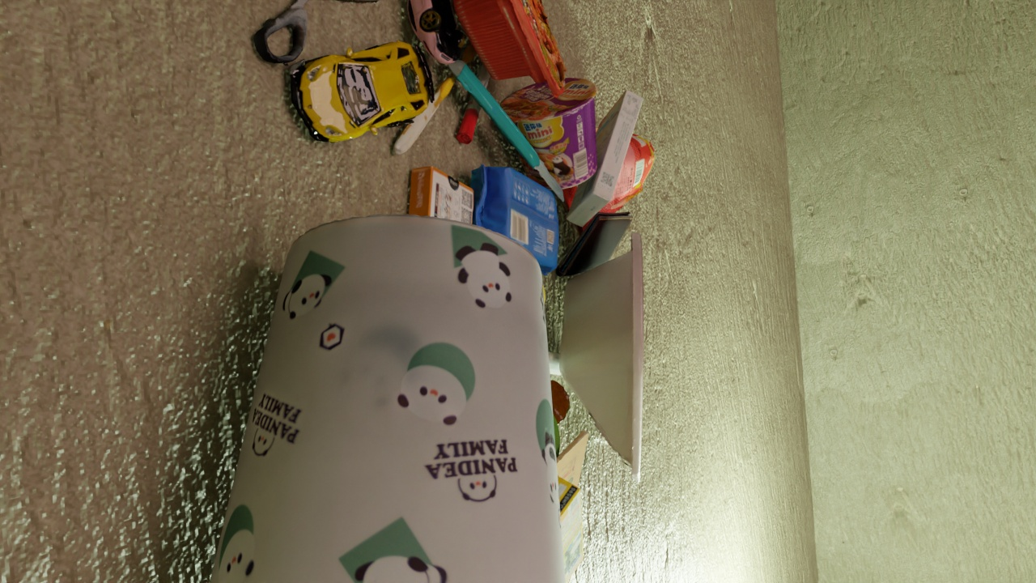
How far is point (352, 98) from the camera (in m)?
0.594
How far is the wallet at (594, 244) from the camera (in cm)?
97.1
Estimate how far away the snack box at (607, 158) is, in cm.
91.5
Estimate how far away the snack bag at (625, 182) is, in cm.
101.4
